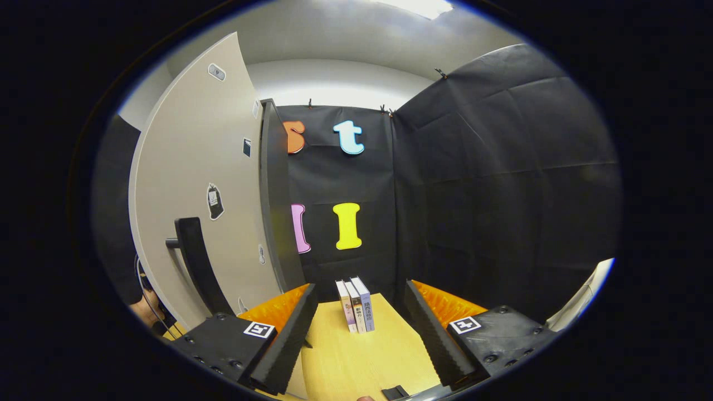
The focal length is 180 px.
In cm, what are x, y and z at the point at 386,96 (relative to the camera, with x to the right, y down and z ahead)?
(6.5, -27.4, 33.0)

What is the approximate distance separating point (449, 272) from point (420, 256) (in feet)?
0.204

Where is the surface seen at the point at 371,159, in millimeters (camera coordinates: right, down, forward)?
(24, -88, 298)

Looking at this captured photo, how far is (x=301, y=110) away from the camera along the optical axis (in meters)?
0.262

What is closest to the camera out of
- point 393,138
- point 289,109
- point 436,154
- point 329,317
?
point 329,317

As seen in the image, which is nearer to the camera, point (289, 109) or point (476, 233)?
point (476, 233)

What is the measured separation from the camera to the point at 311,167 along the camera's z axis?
263 mm

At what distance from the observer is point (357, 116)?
29.7 cm

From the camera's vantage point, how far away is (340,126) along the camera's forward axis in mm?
283

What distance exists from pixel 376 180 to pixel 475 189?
16.7cm

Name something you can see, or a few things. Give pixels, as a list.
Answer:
- open door [194, 184]
- yellow table [356, 362]

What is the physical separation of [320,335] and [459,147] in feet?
0.936

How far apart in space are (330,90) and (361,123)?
0.370 ft

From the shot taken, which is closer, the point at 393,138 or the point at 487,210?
the point at 487,210

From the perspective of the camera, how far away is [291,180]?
252 mm

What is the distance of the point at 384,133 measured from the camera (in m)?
0.310

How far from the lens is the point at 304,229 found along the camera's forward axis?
0.842 feet

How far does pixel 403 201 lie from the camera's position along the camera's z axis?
0.292 meters
